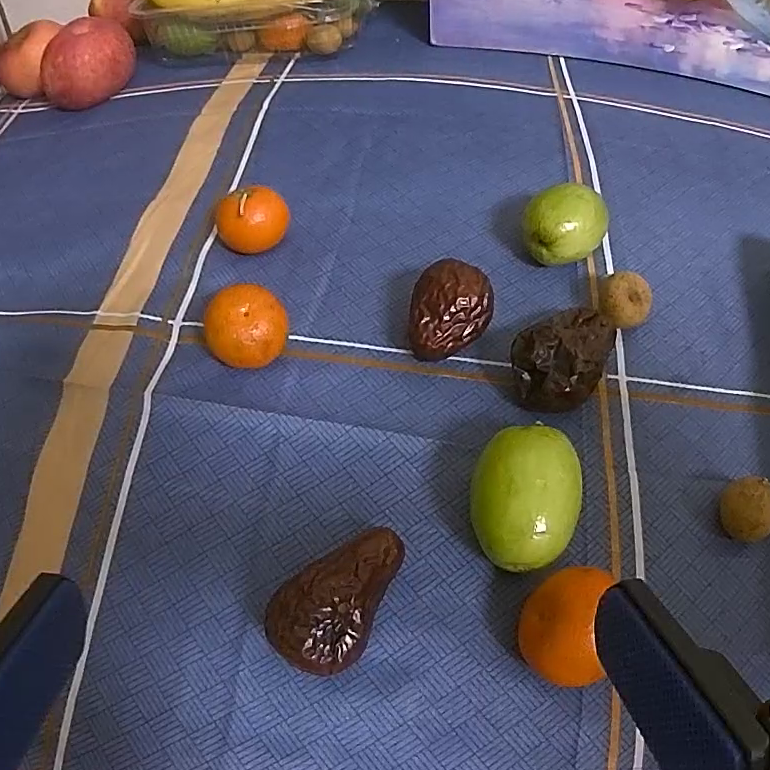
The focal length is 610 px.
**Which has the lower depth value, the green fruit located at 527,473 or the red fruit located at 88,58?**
The green fruit

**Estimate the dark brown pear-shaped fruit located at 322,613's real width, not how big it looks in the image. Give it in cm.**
2.8 cm

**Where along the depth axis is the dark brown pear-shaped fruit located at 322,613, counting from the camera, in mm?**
177 mm

